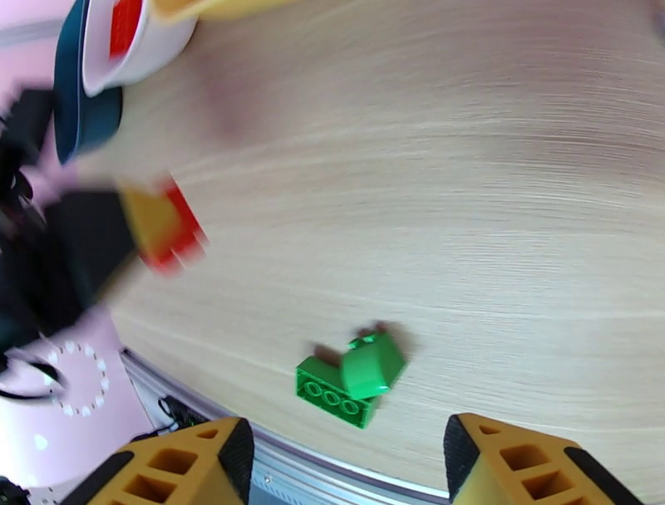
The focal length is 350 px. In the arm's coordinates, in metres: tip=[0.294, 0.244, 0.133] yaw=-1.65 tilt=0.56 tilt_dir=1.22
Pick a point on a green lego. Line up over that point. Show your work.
Green lego: pixel (319, 386)
Where the gripper would land: (461, 285)
Offset right in the picture ~ -0.090 m
Offset up in the picture ~ -0.094 m
Picture right, in the arm's axes = (cos(yaw), sin(yaw)) = (cos(-1.65), sin(-1.65)) = (-0.079, -0.997)
Picture up, in the arm's axes = (-sin(yaw), cos(yaw)) = (0.997, -0.079)
Move = offset right * picture right + offset up * picture up = -0.090 * (-0.079, -0.997) + (-0.094) * (0.997, -0.079) = (-0.087, 0.097) m
Target = tip + move = (0.294, 0.244) + (-0.087, 0.097) = (0.207, 0.341) m
Distance to move = sqrt((-0.087)**2 + 0.097**2) = 0.130 m
Already lined up (within 0.02 m)? 0.130 >= 0.02, so no
